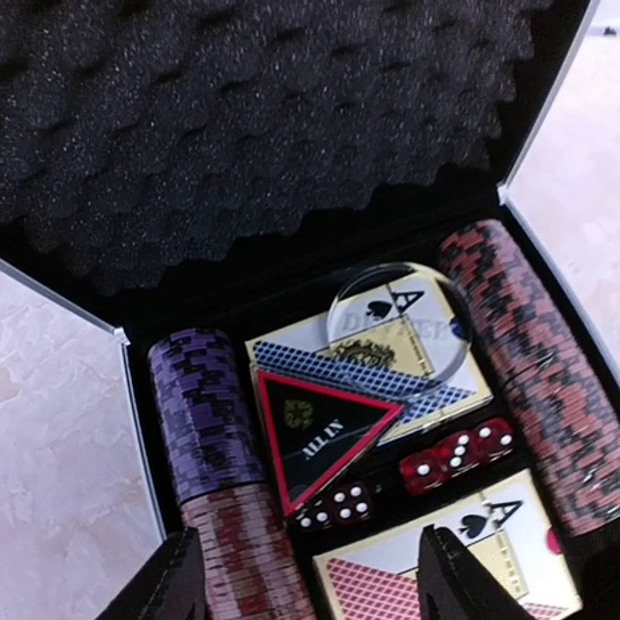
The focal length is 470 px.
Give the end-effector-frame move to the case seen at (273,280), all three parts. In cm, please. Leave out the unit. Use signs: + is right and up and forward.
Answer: (-1.4, 1.2, 13.1)
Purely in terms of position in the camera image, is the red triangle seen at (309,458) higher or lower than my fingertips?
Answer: higher
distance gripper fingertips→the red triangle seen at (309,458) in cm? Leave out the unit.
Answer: 7.9
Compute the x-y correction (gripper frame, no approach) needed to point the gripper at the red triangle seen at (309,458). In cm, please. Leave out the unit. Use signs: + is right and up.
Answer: (0.1, -3.6)
